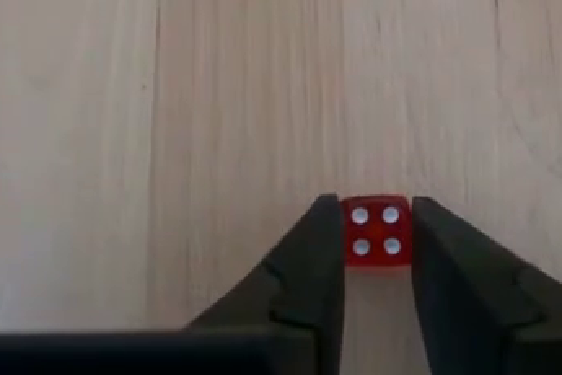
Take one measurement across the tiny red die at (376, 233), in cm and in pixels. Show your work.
True span ≈ 1.4 cm
Endpoints: (376, 196), (376, 266)
Apparent span = 266 − 196 = 70 px
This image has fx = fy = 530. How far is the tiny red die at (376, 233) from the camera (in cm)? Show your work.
Distance = focal length × true span ÷ apparent span = 530 × 1.4 ÷ 70 = 10.6 cm
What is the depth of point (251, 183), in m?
0.120
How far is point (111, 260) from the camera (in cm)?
12.0
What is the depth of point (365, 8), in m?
0.125
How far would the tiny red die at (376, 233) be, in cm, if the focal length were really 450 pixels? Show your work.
Distance = focal length × true span ÷ apparent span = 450 × 1.4 ÷ 70 = 9.0 cm
